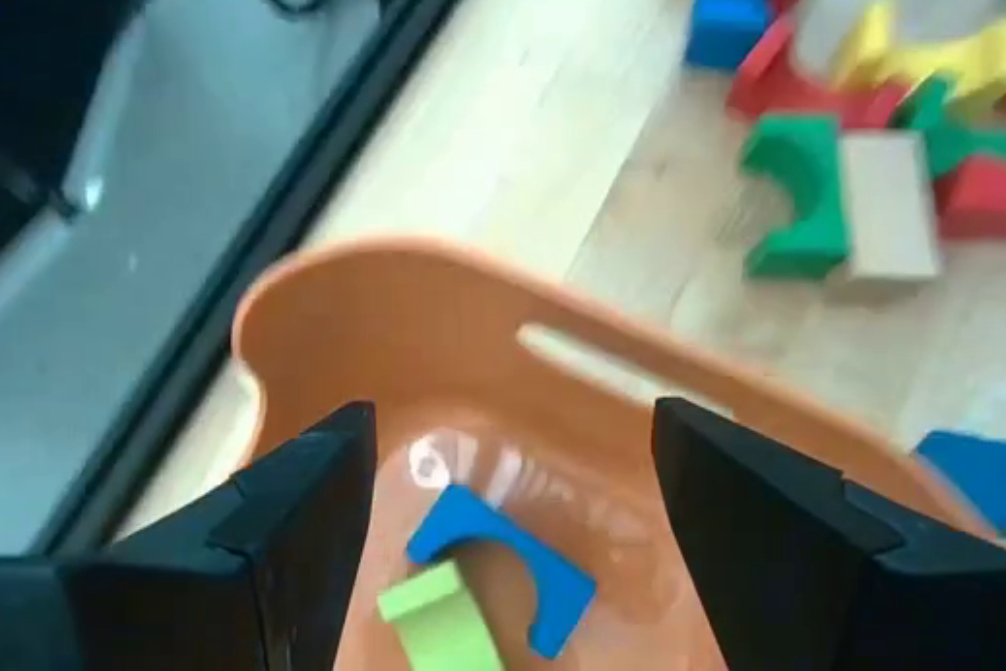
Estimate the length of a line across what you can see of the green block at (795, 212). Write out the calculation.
Actual size: about 6.6 cm
Edges: (792, 114), (798, 277)
Size in pixels = sqrt((798 - 792)^2 + (277 - 114)^2) = 163 px
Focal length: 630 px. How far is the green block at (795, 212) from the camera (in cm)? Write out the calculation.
Distance = focal length * actual size / size in pixels = 630 * 6.6 / 163 = 25.5 cm
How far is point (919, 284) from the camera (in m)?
0.233
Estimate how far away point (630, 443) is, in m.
0.210
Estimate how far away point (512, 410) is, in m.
0.240
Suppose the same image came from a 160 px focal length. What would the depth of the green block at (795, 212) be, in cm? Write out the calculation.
Distance = focal length * actual size / size in pixels = 160 * 6.6 / 163 = 6.5 cm
